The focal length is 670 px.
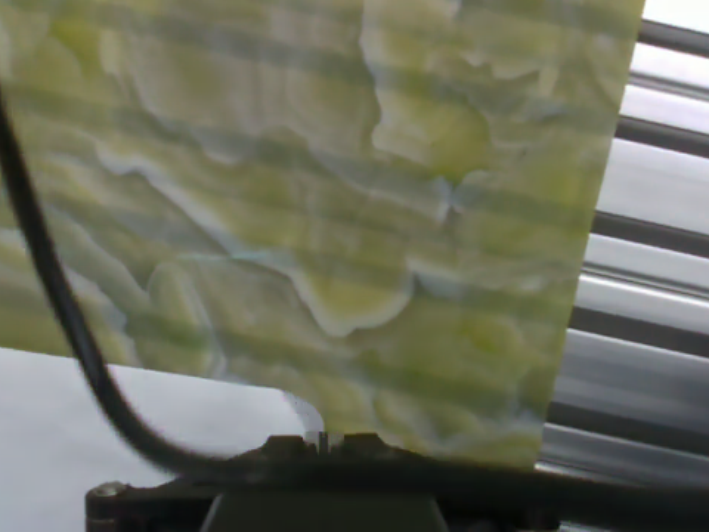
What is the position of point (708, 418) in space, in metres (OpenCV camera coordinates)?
(0.150, 0.065, 0.290)

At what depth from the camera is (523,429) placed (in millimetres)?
287

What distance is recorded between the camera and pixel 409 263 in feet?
0.91

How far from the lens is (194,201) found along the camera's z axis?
0.897 ft

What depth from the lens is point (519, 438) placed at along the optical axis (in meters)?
0.29

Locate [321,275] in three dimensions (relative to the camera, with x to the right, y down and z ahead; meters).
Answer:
(-0.014, 0.004, 0.278)

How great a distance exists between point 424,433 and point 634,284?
4.25 inches

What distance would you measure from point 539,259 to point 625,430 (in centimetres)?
8.3

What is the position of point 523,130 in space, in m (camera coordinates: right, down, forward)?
(0.069, -0.055, 0.274)

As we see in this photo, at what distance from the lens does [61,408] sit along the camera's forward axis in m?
0.28

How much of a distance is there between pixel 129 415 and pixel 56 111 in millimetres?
130

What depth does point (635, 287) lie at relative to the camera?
28.4cm

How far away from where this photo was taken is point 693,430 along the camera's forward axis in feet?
0.95

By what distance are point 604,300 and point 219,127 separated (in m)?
0.18

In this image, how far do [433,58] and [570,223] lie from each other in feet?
0.29

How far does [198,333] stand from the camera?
27.9 cm

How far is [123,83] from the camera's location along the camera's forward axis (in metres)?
0.27

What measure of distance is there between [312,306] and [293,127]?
74mm
